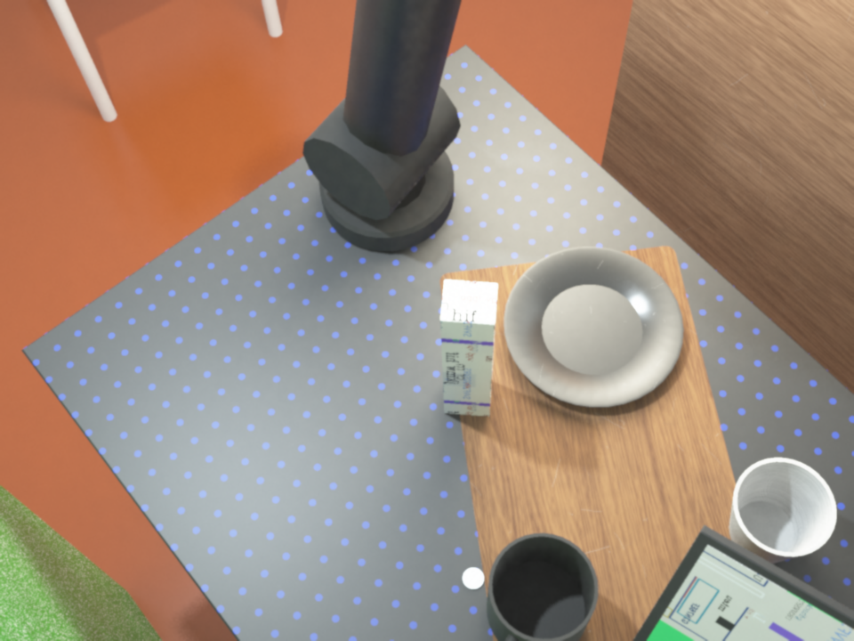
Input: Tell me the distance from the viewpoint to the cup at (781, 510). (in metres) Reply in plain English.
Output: Roughly 1.022m.
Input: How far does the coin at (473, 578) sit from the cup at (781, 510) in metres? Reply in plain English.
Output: Somewhere around 0.290m.
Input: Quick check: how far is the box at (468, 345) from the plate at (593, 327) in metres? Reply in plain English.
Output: Estimated: 0.220m.
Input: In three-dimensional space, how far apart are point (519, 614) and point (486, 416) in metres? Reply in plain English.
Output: Best guess: 0.192m.
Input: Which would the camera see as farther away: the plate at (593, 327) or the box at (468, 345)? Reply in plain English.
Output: I think the plate.
